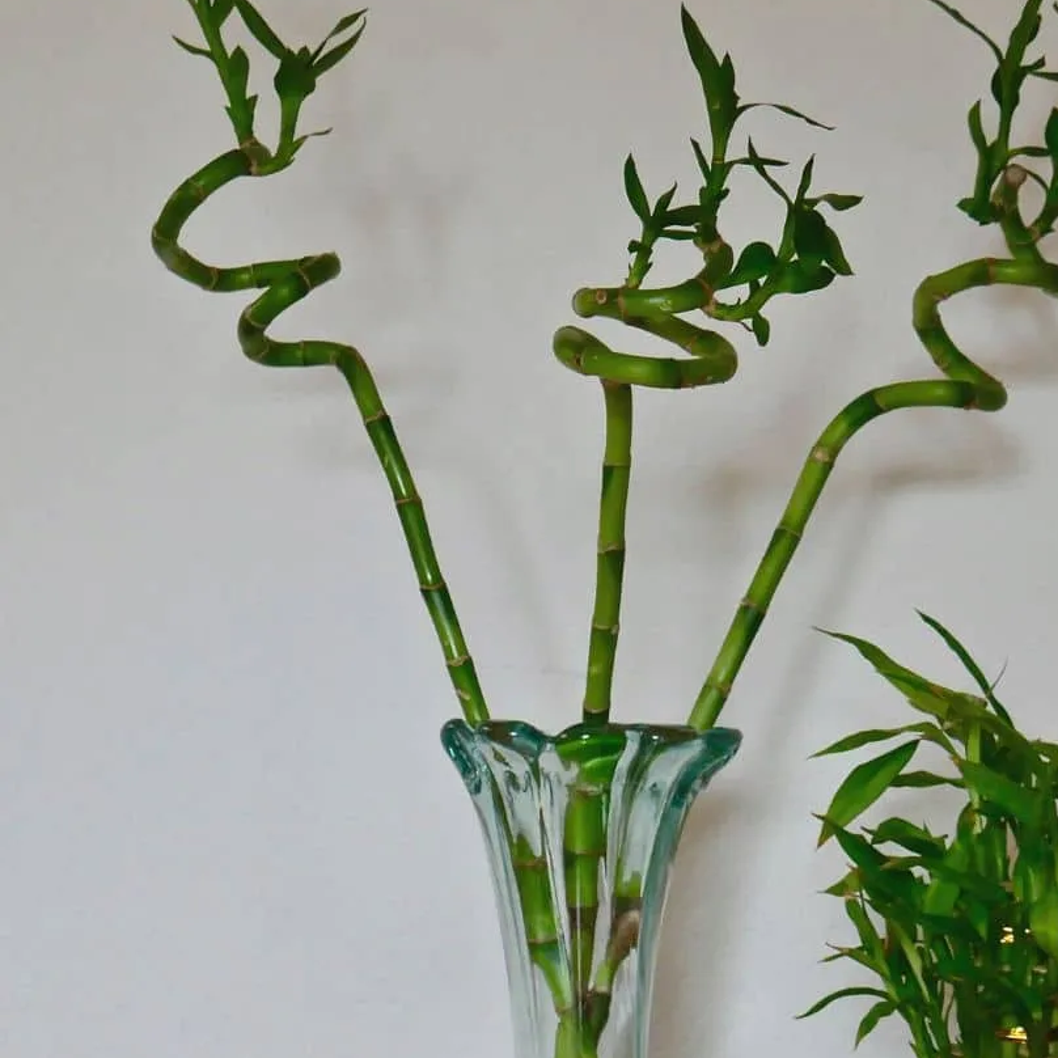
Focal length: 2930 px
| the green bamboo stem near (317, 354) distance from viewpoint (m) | 1.5 |
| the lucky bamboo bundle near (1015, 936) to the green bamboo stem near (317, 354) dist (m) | 0.5 |
